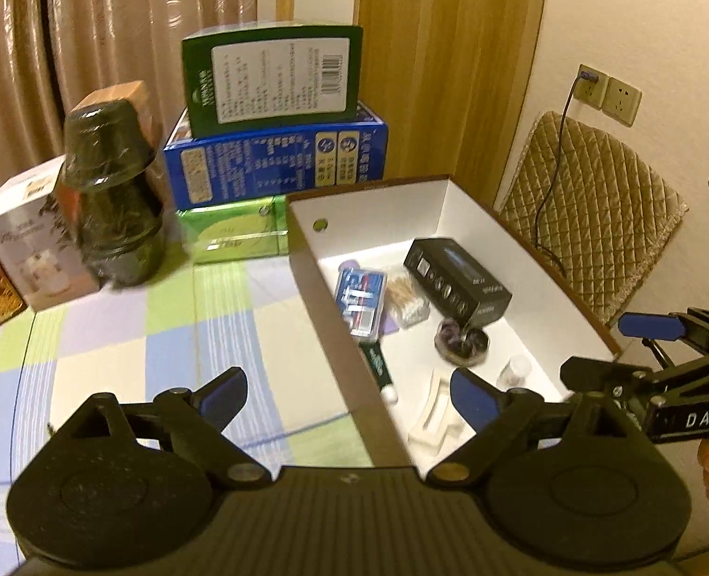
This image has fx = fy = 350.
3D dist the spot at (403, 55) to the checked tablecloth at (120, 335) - 26.2in
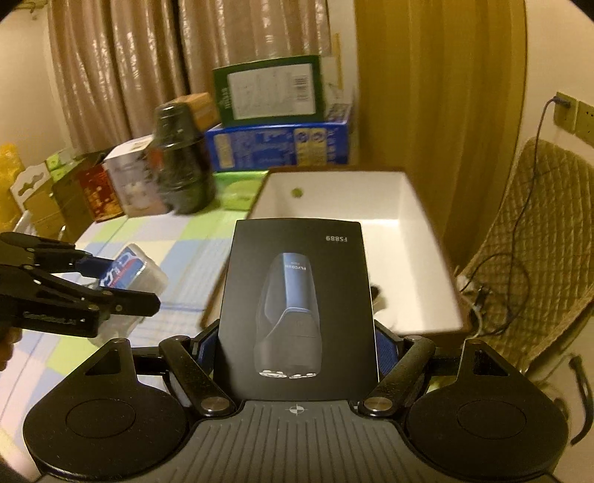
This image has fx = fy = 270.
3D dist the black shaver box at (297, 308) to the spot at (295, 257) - 1.1in
